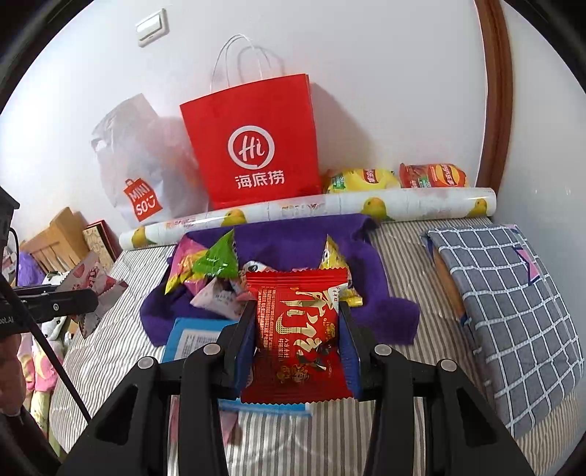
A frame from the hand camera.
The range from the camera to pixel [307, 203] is 15 in.
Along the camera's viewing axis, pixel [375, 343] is 3 in out.
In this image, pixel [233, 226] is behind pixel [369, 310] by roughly 6 in.
